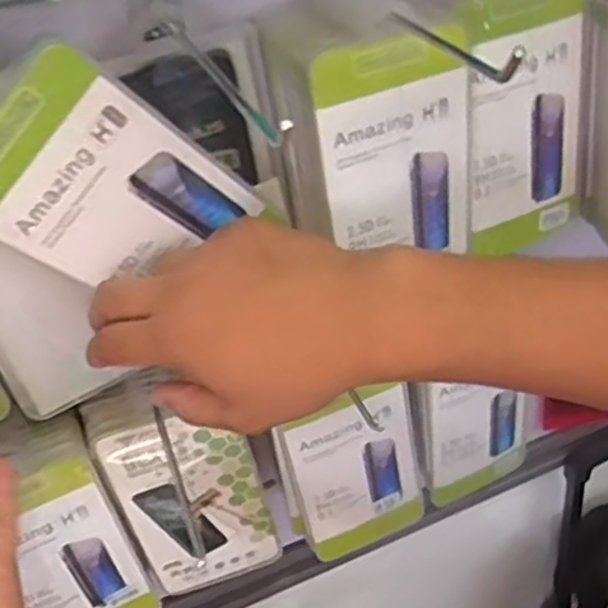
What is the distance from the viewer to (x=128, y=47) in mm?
421

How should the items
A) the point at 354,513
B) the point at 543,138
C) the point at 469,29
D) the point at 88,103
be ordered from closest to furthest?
the point at 88,103 < the point at 469,29 < the point at 543,138 < the point at 354,513

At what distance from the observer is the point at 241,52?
443 mm

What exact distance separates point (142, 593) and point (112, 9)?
37.3 centimetres

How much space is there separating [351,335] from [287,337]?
30 mm

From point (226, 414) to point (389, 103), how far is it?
17.4 centimetres

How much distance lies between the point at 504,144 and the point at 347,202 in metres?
0.120

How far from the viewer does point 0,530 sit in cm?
40.7

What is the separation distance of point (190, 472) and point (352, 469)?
0.365 ft

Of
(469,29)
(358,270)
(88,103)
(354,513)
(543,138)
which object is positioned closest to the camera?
(358,270)

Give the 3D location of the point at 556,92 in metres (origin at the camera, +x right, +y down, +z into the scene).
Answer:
(0.153, -0.128, 0.472)

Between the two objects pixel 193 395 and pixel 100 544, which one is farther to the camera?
pixel 100 544

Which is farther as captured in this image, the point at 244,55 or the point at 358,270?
the point at 244,55

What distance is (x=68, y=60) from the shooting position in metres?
0.361

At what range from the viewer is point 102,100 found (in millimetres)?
376

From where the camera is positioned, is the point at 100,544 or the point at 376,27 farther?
the point at 100,544

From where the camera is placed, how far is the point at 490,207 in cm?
48.9

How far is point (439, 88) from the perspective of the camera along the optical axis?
410 millimetres

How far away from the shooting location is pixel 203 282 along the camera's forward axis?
1.185 ft

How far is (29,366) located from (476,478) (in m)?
0.344

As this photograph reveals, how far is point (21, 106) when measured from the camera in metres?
0.360

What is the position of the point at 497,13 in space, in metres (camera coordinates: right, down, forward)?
(0.107, -0.159, 0.436)

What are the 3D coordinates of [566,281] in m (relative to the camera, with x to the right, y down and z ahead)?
(0.111, -0.010, 0.323)
